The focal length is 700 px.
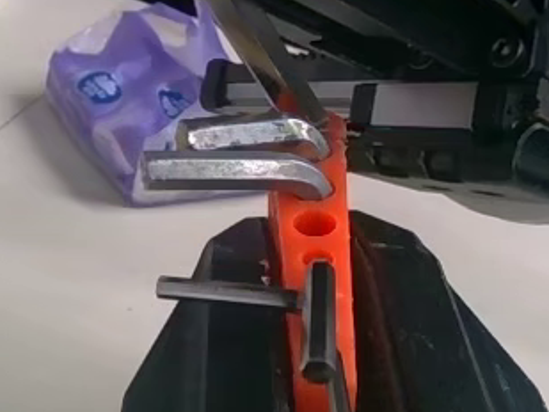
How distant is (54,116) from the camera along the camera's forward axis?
15.55 inches

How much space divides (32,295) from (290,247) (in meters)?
0.215

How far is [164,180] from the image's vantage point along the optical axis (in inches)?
2.99

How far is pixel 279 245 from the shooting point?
7.6cm

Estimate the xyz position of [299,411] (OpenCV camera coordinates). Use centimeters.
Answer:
(0.2, 1.9, 6.6)

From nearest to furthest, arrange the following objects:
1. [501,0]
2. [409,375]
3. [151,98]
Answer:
1. [409,375]
2. [501,0]
3. [151,98]

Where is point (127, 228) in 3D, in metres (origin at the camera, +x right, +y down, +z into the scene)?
(-0.068, 0.010, 0.321)

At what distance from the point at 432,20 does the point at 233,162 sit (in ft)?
0.103

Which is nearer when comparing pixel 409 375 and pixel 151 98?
pixel 409 375

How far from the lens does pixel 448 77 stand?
102 mm

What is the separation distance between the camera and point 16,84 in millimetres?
416

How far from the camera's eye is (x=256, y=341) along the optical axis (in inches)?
2.62

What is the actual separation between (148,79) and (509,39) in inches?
11.45

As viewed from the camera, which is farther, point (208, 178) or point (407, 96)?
point (407, 96)

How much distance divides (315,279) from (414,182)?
0.048m

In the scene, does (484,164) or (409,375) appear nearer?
(409,375)

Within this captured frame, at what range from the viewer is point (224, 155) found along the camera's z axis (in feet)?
0.253

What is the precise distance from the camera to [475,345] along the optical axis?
6.9cm

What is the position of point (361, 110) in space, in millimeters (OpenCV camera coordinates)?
(14, -15, 113)

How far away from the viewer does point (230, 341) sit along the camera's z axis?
66 mm

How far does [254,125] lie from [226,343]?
0.090 ft

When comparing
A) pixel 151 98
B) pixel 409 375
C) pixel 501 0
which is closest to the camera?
pixel 409 375

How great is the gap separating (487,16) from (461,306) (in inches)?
1.50
